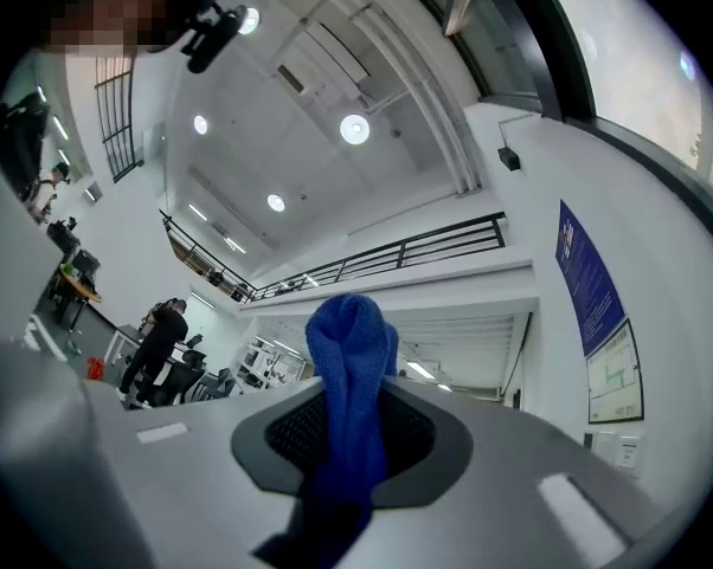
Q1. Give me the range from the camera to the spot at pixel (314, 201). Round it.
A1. 4.7 m

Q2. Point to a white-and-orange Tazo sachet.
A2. can't see any white-and-orange Tazo sachet

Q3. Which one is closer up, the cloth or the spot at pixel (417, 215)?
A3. the cloth

